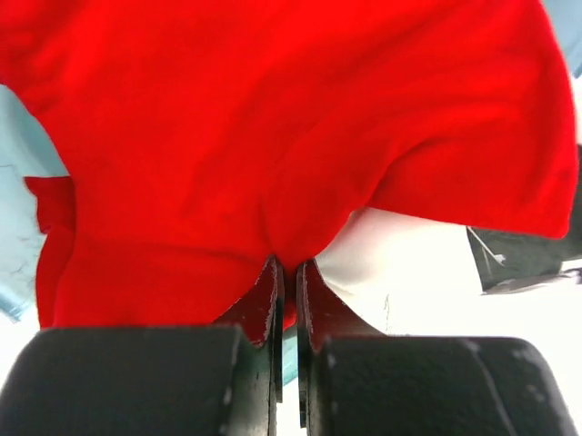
Find a bright red t-shirt. Give the pixel, then the depth in centimetres.
273,136, 16.3 centimeters
What distance is there between the spot at pixel 221,180 and the spot at pixel 48,59? I need it in centimetres. Use a full sentence.
As the crow flies, the spot at pixel 221,180 to the spot at pixel 48,59 is 10.1 centimeters.
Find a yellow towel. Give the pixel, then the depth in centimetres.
No yellow towel in view, so I can't say.
Please report the distance between the lens and the spot at pixel 252,52. I need it in centimetres. Use a full sentence.
The distance between the lens and the spot at pixel 252,52 is 15.7 centimeters.
